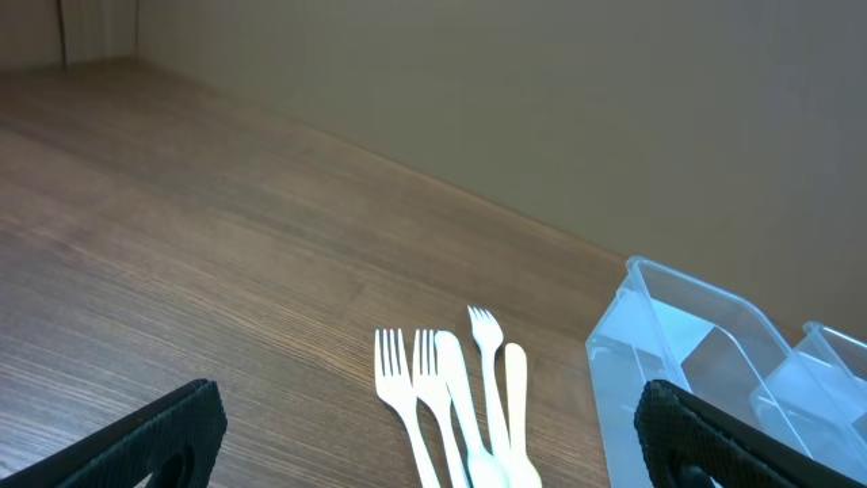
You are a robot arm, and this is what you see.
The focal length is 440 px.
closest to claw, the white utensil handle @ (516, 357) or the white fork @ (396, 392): The white fork.
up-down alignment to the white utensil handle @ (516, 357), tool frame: Down 175 mm.
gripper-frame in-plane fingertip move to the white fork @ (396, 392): Left 26 mm; down 153 mm.
